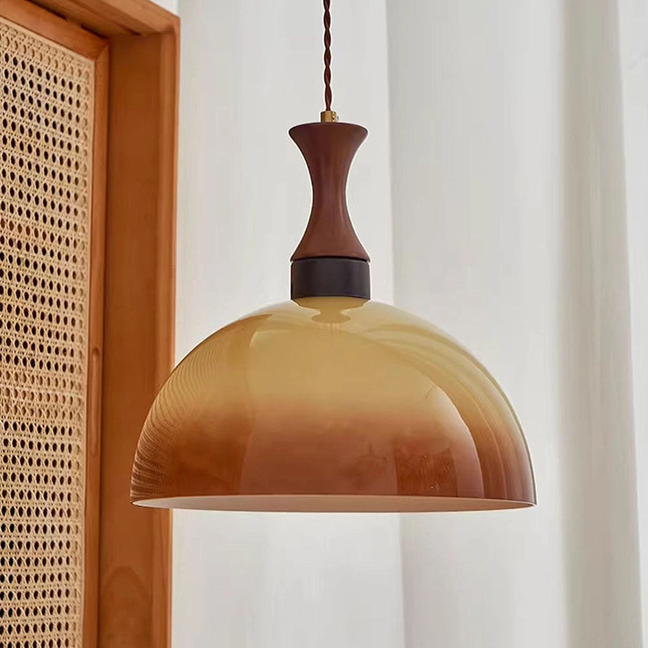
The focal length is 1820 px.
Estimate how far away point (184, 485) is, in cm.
134.6
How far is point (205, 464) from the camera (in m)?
1.335
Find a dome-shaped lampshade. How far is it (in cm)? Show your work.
Location: (332, 420)
Edge pixels: (151, 416), (517, 423)
Size in the image = √((517 − 151)² + (423 − 416)²) = 366 px
Real size ≈ 27.3 cm
Distance = focal length × real size ÷ size in the image = 1820 × 27.3 ÷ 366 = 135.8 cm
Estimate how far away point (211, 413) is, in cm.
135.8
